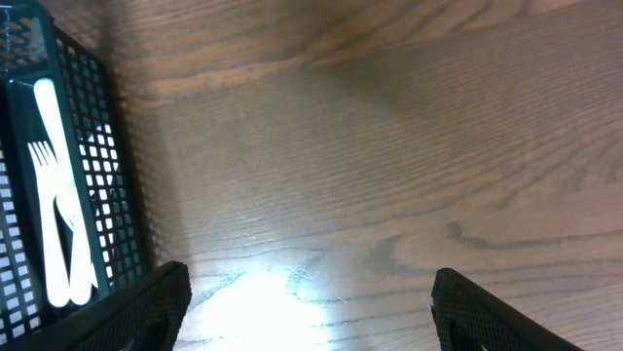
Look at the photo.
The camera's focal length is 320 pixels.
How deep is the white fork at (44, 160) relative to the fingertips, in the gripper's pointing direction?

20.5cm.

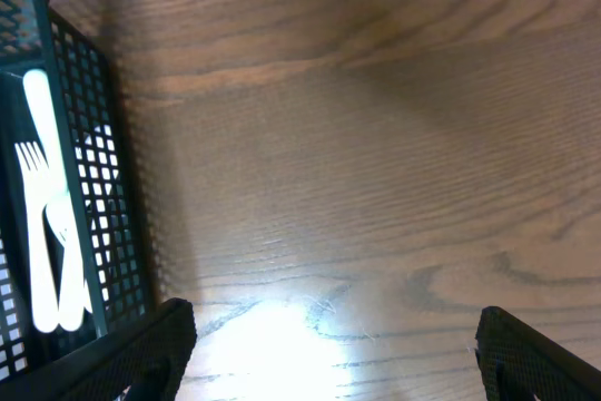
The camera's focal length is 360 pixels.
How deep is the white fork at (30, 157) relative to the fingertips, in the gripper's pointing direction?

21.1cm.

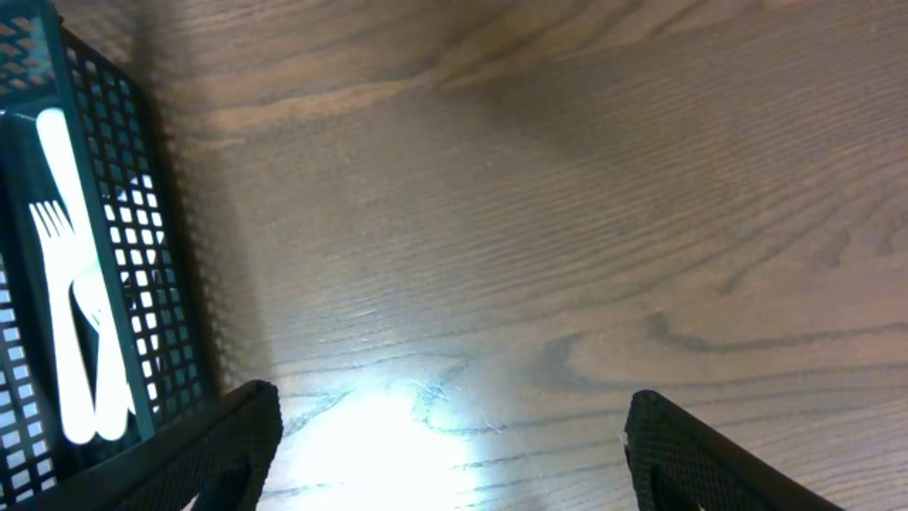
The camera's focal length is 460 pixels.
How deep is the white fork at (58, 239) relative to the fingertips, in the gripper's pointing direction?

20.0cm.

